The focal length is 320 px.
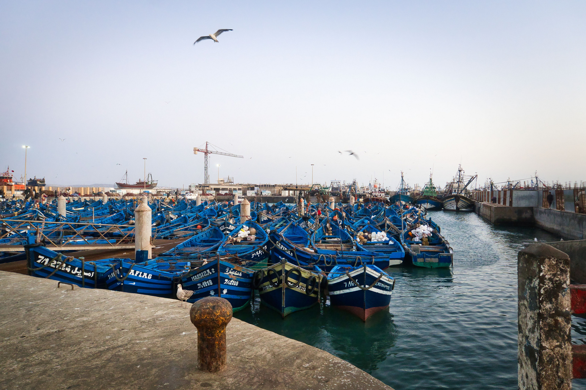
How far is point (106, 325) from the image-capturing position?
18.1 ft

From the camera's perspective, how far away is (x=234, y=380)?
381 centimetres

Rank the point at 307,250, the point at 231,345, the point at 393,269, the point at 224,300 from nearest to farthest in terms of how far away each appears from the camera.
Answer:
the point at 224,300
the point at 231,345
the point at 307,250
the point at 393,269

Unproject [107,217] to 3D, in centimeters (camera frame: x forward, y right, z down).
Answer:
(2978, -1744, 216)

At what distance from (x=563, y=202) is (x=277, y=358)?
3877cm

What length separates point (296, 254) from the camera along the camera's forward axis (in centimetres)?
1552

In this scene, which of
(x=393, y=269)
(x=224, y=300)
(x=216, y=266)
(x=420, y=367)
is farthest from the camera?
(x=393, y=269)

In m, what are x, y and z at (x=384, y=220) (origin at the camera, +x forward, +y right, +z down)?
(28.34, 8.18, 2.32)

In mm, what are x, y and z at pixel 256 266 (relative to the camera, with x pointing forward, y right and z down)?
(15523, -1801, 3504)

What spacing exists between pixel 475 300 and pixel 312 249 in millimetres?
7985

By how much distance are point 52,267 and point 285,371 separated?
9853 millimetres

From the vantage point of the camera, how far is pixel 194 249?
16812 mm

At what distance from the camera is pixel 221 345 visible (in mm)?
3939

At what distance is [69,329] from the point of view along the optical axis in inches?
209

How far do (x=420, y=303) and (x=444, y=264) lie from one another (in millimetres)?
6443

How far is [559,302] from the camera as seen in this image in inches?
112

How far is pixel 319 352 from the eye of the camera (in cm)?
474

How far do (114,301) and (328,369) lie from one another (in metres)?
5.01

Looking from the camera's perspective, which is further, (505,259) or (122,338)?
(505,259)

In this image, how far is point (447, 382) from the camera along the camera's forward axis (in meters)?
8.05

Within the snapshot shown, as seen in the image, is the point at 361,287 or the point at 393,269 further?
the point at 393,269

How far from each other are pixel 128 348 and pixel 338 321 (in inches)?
327

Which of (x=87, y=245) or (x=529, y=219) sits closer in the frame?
(x=87, y=245)
